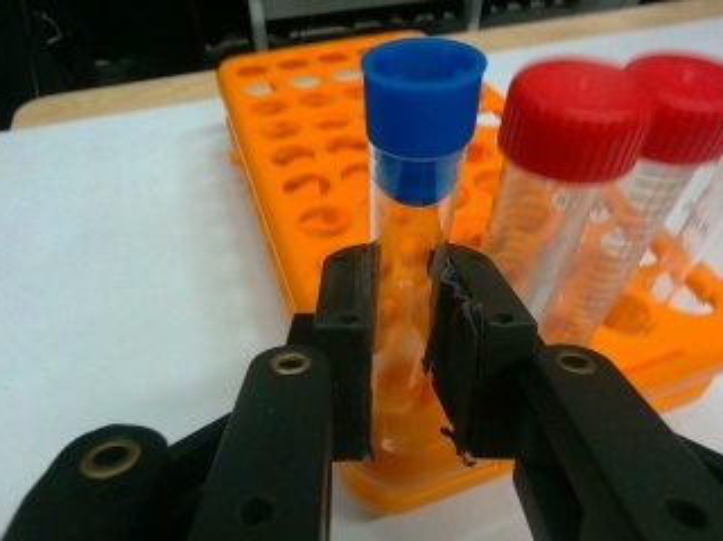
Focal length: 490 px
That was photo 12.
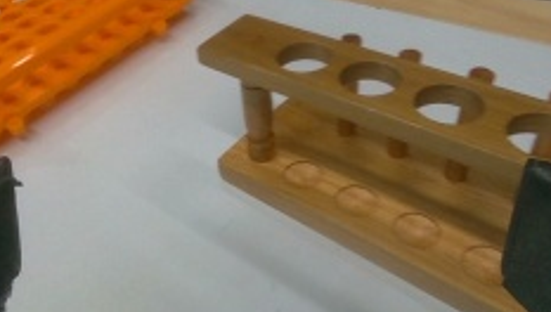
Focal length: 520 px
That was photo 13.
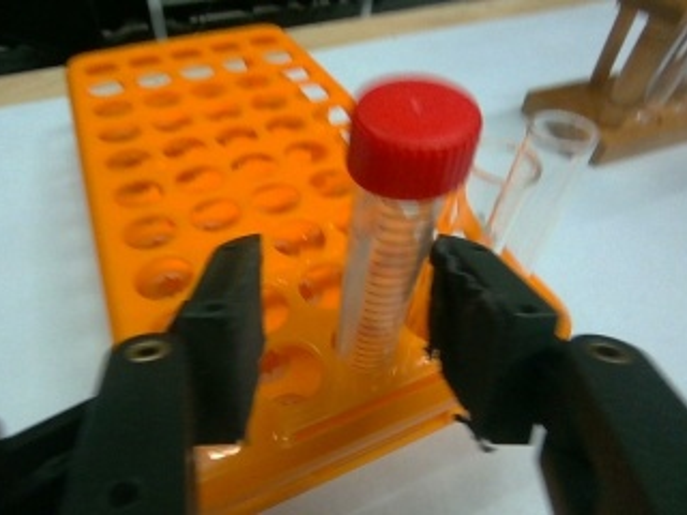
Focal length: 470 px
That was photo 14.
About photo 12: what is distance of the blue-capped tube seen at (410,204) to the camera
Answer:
The distance between the camera and the blue-capped tube seen at (410,204) comes out to 2.8 inches.
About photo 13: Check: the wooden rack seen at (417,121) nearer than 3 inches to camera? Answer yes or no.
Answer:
No
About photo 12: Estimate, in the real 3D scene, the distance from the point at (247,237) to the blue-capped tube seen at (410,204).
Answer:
The distance separating the point at (247,237) and the blue-capped tube seen at (410,204) is roughly 7.0 inches.
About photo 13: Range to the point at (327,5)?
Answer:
The point at (327,5) appears at a camera distance of 16.3 inches.
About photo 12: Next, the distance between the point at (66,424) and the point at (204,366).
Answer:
Between the point at (66,424) and the point at (204,366), the distance is 1.9 inches.
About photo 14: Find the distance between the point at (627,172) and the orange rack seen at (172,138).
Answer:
As the crow flies, the point at (627,172) to the orange rack seen at (172,138) is 9.8 inches.
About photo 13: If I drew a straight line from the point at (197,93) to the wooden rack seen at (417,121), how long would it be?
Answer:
Between the point at (197,93) and the wooden rack seen at (417,121), the distance is 7.6 inches.
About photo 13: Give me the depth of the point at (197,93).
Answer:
The camera sees the point at (197,93) at a depth of 13.5 inches.
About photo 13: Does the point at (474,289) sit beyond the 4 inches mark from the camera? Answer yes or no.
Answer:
Yes
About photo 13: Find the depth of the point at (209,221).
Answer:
The point at (209,221) lies at roughly 10.3 inches from the camera.
